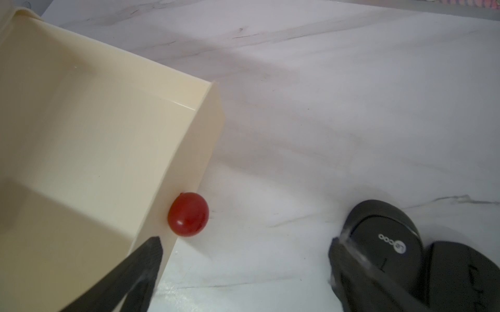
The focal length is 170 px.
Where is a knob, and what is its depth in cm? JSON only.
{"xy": [187, 214], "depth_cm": 13.2}
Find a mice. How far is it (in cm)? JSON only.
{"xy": [383, 229], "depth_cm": 15.5}
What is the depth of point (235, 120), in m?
0.245
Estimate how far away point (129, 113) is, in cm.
21.8
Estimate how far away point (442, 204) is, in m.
0.176
